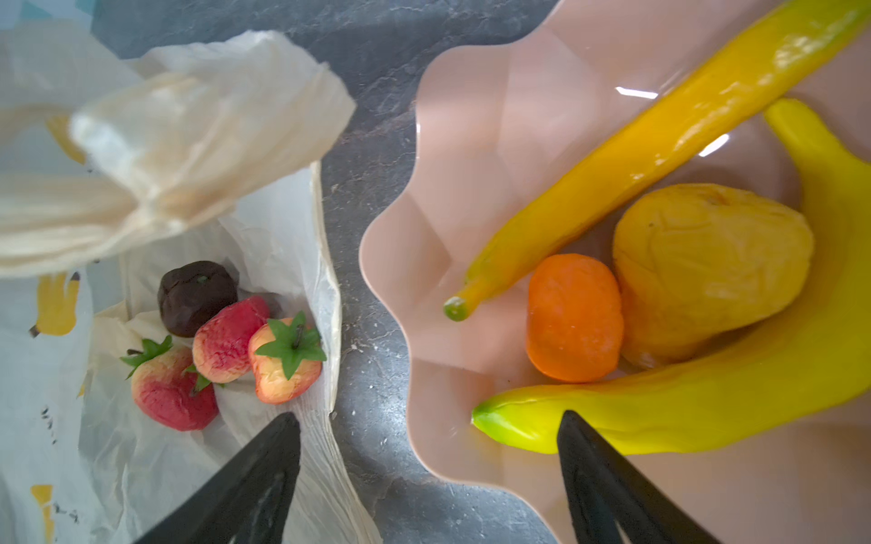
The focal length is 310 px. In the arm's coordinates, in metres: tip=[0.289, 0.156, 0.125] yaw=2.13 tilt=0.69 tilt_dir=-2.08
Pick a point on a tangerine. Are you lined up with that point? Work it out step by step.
Tangerine: at (572, 318)
Spot straight below the gripper: (489, 376)
Offset right in the picture ~ 0.045 m
Offset up in the picture ~ 0.033 m
Picture right, in the arm's axes = (cos(yaw), sin(yaw)) = (cos(2.13), sin(2.13)) = (-0.531, 0.848)
Picture up, in the arm's axes = (-sin(yaw), cos(yaw)) = (-0.848, -0.531)
Move = offset right * picture right + offset up * picture up = 0.045 * (-0.531, 0.848) + 0.033 * (-0.848, -0.531) = (-0.052, 0.021) m
New position = tip + move = (0.289, 0.156) + (-0.052, 0.021) = (0.237, 0.177) m
Distance to move = sqrt((-0.052)**2 + 0.021**2) = 0.056 m
Lined up (within 0.02 m)? 0.056 >= 0.02, so no
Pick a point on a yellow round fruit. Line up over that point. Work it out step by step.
Yellow round fruit: at (712, 268)
Spot straight below the gripper: (489, 376)
Offset right in the picture ~ 0.093 m
Offset up in the picture ~ 0.051 m
Picture right, in the arm's axes = (cos(yaw), sin(yaw)) = (cos(2.13), sin(2.13)) = (-0.531, 0.848)
Picture up, in the arm's axes = (-sin(yaw), cos(yaw)) = (-0.848, -0.531)
Move = offset right * picture right + offset up * picture up = 0.093 * (-0.531, 0.848) + 0.051 * (-0.848, -0.531) = (-0.093, 0.052) m
New position = tip + move = (0.289, 0.156) + (-0.093, 0.052) = (0.196, 0.208) m
Distance to move = sqrt((-0.093)**2 + 0.052**2) = 0.107 m
Lined up already (within 0.02 m)? 0.107 >= 0.02, so no
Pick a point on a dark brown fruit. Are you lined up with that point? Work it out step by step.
Dark brown fruit: at (196, 294)
Spot straight below the gripper: (489, 376)
Offset right in the picture ~ -0.244 m
Offset up in the picture ~ 0.046 m
Picture right, in the arm's axes = (cos(yaw), sin(yaw)) = (cos(2.13), sin(2.13)) = (-0.531, 0.848)
Picture up, in the arm's axes = (-sin(yaw), cos(yaw)) = (-0.848, -0.531)
Move = offset right * picture right + offset up * picture up = -0.244 * (-0.531, 0.848) + 0.046 * (-0.848, -0.531) = (0.091, -0.231) m
New position = tip + move = (0.289, 0.156) + (0.091, -0.231) = (0.380, -0.075) m
Distance to move = sqrt(0.091**2 + (-0.231)**2) = 0.248 m
Lined up (within 0.02 m)? 0.248 >= 0.02, so no
